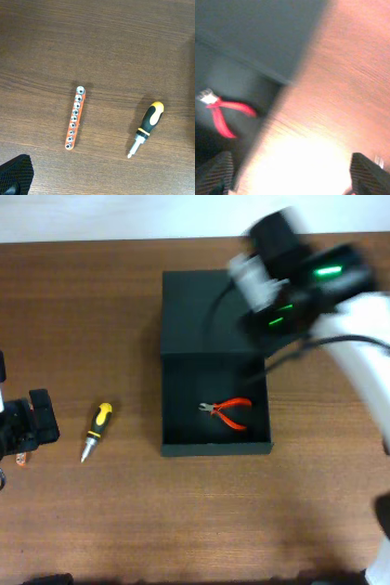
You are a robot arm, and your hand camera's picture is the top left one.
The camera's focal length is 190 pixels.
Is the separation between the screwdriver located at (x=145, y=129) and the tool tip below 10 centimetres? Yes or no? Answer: no
